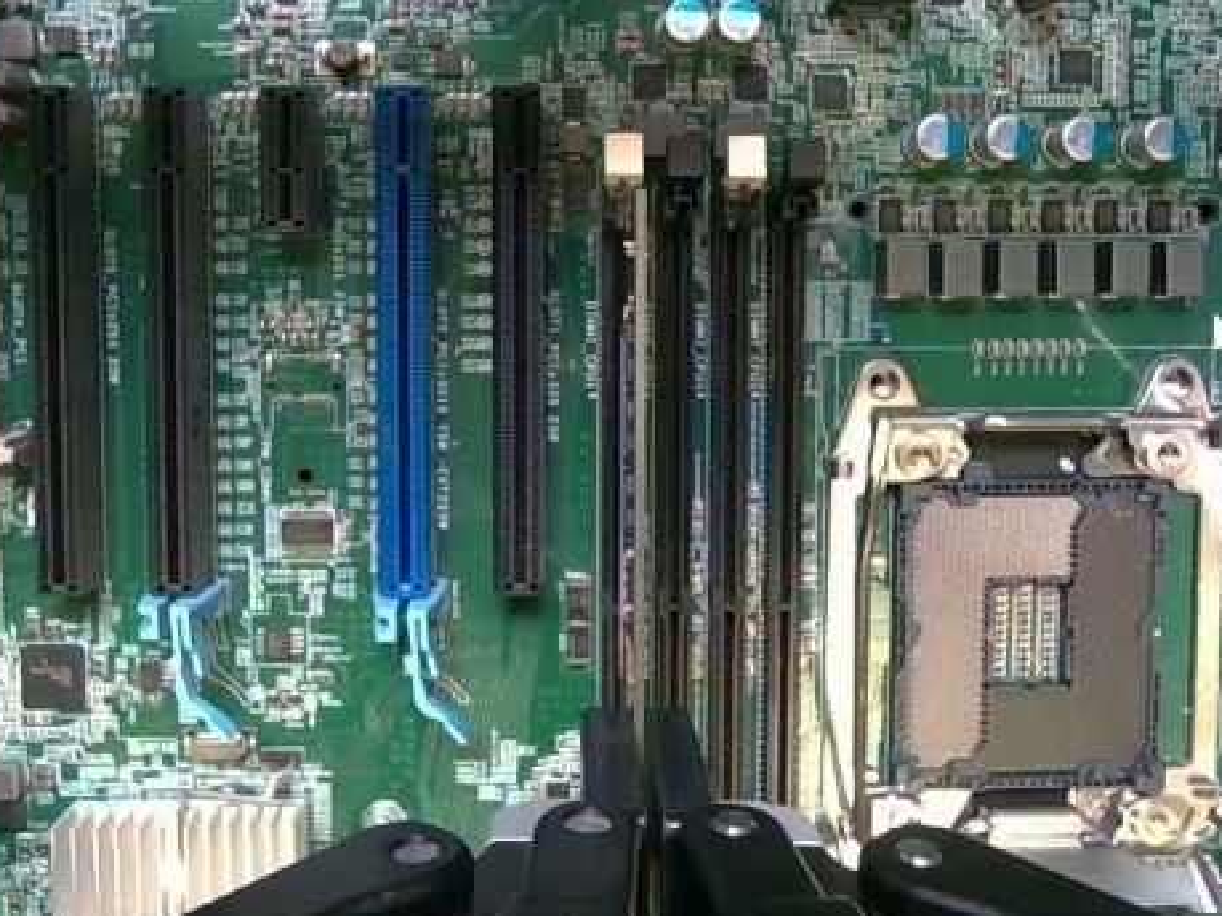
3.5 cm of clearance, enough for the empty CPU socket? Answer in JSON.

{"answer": false}

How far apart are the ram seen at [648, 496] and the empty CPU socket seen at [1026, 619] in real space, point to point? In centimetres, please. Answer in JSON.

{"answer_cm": 7.6}

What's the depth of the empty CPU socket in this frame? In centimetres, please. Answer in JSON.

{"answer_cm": 19.7}

